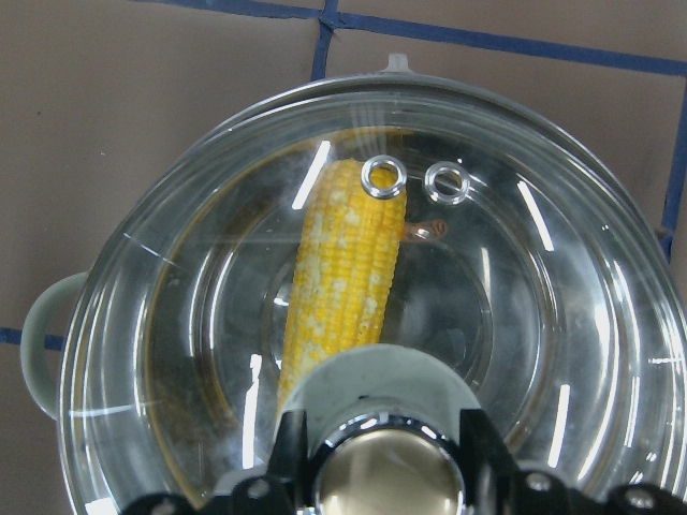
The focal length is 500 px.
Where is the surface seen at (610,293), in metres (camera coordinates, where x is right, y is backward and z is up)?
(0.113, -0.216, -0.017)

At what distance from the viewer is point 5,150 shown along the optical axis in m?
0.330

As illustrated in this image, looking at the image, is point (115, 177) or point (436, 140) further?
point (115, 177)

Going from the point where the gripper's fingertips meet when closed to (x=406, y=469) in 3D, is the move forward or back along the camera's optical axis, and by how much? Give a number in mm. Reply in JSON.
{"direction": "back", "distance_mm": 28}

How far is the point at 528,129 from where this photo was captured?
0.190 metres

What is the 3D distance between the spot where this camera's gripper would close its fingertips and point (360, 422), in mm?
31

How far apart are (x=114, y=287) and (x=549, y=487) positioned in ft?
0.548

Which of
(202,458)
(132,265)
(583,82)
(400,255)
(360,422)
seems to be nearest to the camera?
(360,422)

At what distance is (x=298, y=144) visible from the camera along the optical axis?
0.206 meters

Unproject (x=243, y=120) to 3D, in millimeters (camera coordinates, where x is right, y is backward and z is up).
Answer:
(-41, -191, 52)

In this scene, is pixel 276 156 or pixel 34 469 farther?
pixel 34 469

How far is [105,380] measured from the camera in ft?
0.655

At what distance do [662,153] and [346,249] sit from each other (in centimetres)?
23.3

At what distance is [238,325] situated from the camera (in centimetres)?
25.6

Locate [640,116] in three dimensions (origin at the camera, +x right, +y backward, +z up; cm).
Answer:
(18.8, -32.0, 8.9)

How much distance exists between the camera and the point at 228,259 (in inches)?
9.18

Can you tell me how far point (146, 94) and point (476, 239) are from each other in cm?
23.2

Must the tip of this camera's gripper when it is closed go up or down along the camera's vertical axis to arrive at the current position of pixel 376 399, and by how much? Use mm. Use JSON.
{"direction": "up", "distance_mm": 19}

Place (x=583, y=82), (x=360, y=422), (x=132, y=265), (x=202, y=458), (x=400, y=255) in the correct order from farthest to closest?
(x=583, y=82), (x=400, y=255), (x=202, y=458), (x=132, y=265), (x=360, y=422)

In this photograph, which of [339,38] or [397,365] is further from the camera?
[339,38]

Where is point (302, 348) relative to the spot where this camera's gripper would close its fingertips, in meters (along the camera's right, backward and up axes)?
(-0.034, -0.079, 0.015)

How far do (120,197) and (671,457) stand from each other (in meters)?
0.332

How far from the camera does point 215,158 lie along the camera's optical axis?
0.641 feet

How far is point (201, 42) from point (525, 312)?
262 mm

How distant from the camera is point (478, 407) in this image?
0.159 meters

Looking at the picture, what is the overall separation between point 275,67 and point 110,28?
11.2 centimetres

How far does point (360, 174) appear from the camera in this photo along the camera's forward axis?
221mm
